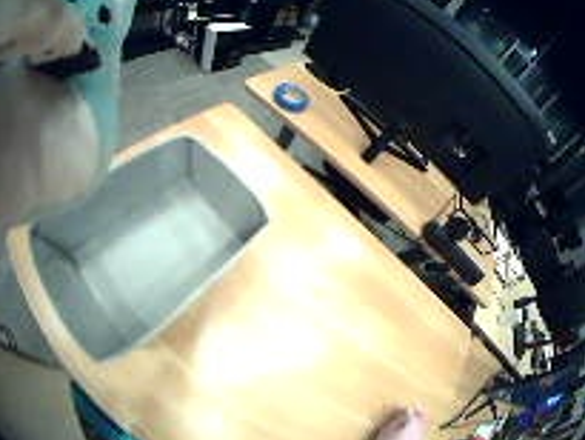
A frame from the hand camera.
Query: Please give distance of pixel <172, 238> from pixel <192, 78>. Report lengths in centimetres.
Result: 188.3 cm
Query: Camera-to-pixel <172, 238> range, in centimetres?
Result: It's about 41.4 cm away.
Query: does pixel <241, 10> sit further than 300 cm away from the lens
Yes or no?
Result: No
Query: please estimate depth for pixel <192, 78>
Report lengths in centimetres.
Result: I'd estimate 157.9 cm.
